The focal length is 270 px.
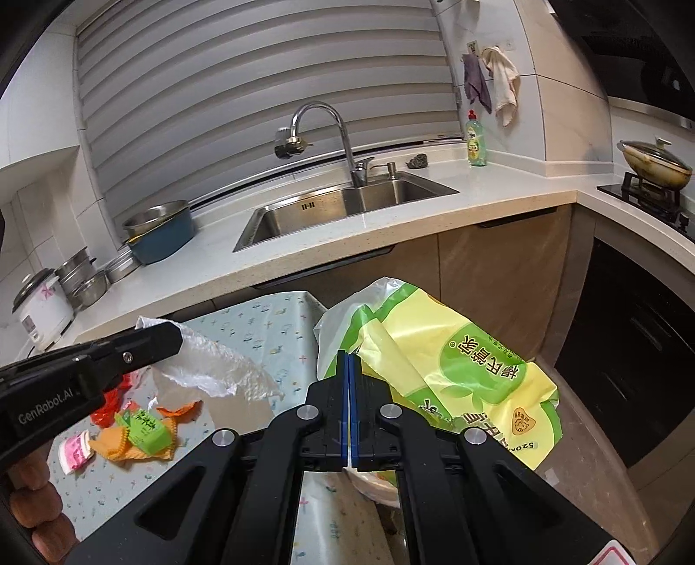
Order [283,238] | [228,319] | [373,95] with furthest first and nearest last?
[373,95] > [283,238] > [228,319]

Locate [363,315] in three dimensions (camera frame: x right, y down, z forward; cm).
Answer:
(0.7, 1.1, 12.7)

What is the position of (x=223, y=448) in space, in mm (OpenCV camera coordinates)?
(-35, 43, 60)

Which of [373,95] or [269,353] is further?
[373,95]

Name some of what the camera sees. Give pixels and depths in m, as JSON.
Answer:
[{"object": "crumpled white paper towel", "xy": [209, 365], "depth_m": 0.139}, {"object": "large yellow-green plastic bag", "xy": [452, 370], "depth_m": 0.127}]

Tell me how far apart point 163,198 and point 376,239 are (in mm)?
974

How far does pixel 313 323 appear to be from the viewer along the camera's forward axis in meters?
0.450

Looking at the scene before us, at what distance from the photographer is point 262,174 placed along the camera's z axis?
95.7 cm

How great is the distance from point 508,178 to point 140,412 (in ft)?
3.414

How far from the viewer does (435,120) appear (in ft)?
3.143

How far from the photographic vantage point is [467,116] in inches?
35.85

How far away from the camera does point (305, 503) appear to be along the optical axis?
7.44 inches

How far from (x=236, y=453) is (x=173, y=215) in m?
0.913

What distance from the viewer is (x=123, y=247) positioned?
928 millimetres

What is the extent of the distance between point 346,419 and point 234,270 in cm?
48.3

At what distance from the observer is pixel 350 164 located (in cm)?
85.1

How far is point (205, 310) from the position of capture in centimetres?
53.3

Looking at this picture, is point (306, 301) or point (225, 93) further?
point (225, 93)
